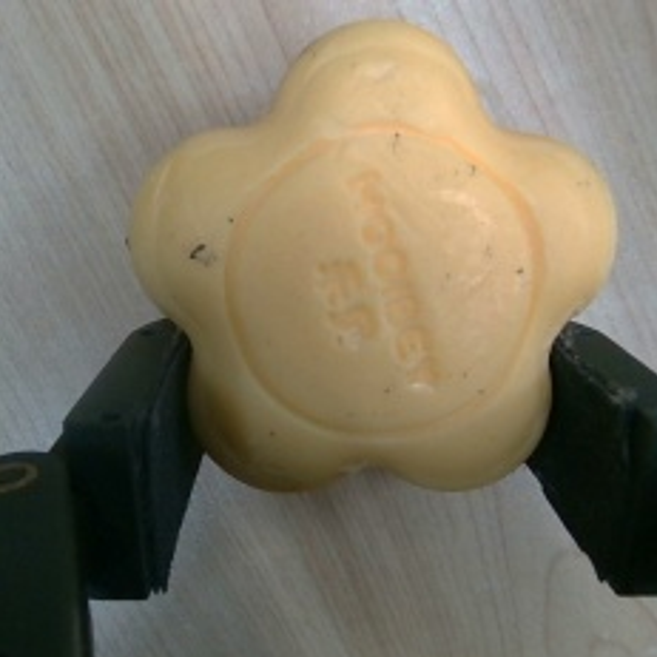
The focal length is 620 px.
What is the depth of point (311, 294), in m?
0.068
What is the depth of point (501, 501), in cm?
11.8
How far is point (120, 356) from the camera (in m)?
0.080
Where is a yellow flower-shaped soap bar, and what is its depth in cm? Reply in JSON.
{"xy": [374, 237], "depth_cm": 6.6}
